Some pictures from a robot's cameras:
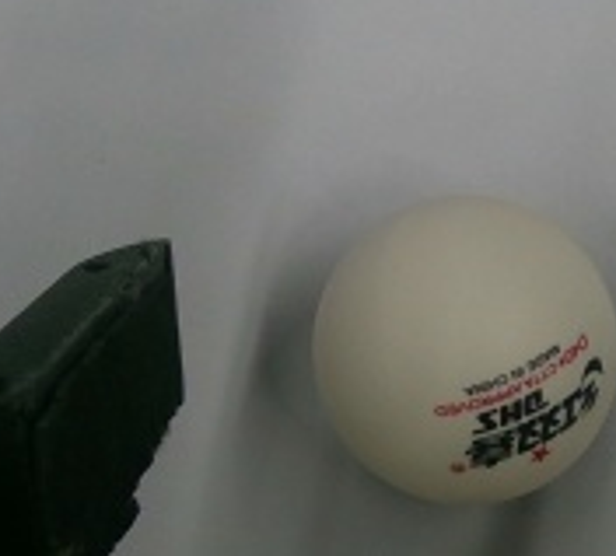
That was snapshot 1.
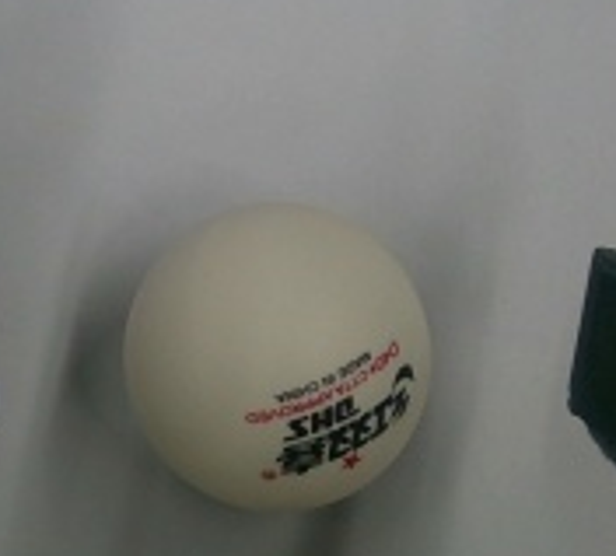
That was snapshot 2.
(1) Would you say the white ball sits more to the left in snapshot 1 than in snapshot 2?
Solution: no
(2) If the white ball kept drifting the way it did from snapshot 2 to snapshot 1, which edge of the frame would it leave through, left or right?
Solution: right
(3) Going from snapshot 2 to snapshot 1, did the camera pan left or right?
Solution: left
